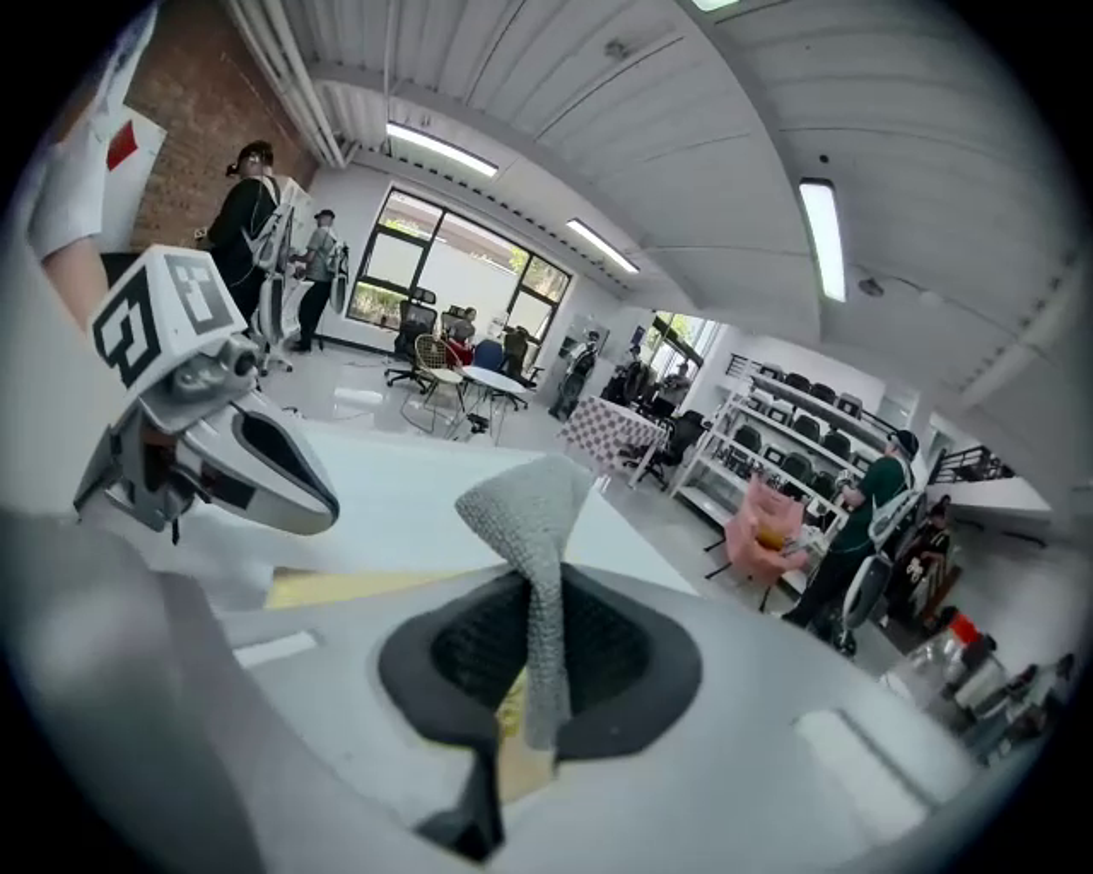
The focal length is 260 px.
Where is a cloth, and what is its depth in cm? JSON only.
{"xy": [598, 425], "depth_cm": 249.3}
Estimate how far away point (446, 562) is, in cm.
25.2
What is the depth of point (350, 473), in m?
0.289
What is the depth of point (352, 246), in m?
2.905
